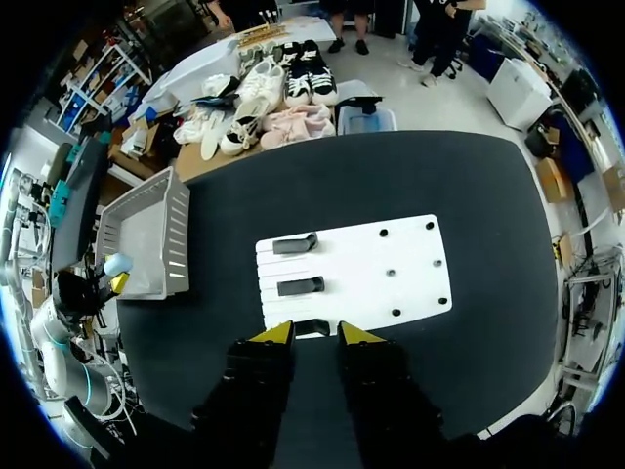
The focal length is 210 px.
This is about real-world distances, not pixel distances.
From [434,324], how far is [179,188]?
0.524 meters

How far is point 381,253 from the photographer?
299mm

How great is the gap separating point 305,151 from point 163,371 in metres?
0.576

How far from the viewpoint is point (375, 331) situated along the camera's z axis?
28.5cm

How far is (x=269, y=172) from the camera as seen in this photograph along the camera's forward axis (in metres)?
0.356

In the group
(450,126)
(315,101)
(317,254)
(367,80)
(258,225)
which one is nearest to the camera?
(317,254)

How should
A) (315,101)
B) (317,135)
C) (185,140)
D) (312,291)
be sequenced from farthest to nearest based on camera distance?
(185,140), (315,101), (317,135), (312,291)

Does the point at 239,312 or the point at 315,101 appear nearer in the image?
the point at 239,312

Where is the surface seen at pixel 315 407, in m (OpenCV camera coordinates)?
(-0.002, 0.278, 0.272)

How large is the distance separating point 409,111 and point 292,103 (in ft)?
3.442

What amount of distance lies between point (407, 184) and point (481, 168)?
0.652ft

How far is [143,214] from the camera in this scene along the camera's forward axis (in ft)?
1.275

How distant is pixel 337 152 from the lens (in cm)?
34.6

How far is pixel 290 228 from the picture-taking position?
0.330 m

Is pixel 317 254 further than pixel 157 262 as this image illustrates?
No

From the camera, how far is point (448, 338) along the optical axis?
267 millimetres

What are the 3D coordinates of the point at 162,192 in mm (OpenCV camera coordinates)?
(-346, -118, 357)

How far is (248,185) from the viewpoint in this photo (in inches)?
14.03

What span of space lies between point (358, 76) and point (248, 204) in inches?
68.68

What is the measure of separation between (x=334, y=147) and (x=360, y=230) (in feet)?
0.549

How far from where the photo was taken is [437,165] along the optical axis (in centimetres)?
32.0

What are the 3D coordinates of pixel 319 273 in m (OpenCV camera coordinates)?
(0.004, 0.041, 0.304)

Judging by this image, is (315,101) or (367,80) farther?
(367,80)
